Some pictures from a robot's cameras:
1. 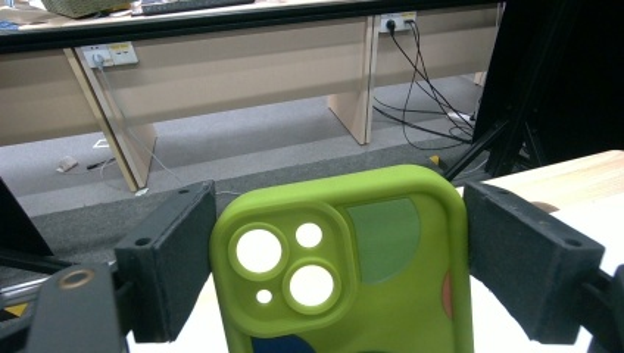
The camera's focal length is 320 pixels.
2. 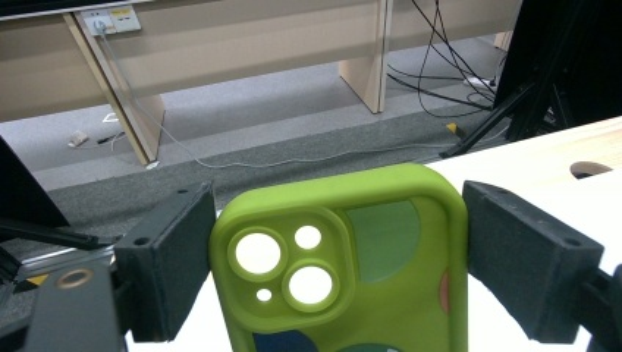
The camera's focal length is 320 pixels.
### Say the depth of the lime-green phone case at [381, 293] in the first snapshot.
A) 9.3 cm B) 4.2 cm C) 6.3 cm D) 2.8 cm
A

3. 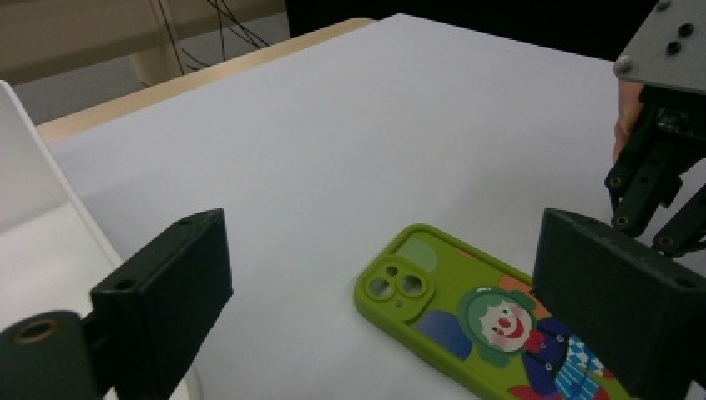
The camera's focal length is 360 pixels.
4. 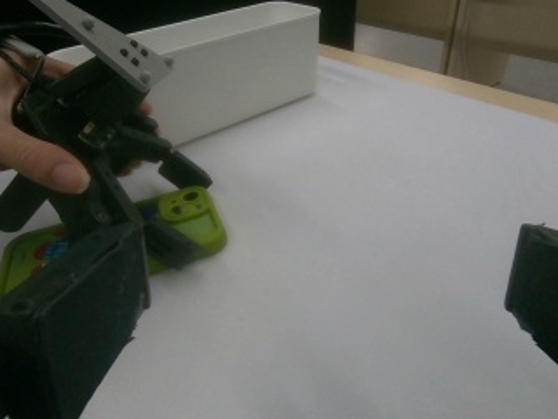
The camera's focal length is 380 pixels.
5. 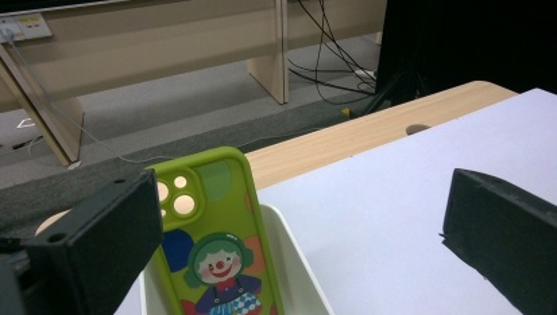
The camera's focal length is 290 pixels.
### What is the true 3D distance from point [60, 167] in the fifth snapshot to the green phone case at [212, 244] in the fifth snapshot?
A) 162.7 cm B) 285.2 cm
A

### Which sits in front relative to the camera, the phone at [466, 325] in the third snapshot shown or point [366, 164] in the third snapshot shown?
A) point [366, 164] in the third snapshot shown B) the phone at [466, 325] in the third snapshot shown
B

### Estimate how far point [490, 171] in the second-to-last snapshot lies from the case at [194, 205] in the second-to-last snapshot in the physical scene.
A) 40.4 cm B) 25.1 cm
B

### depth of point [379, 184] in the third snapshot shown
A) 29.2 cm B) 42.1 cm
A

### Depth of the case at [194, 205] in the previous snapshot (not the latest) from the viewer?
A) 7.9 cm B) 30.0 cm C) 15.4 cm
B

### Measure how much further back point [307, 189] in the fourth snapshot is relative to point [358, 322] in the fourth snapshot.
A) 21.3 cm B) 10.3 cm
B

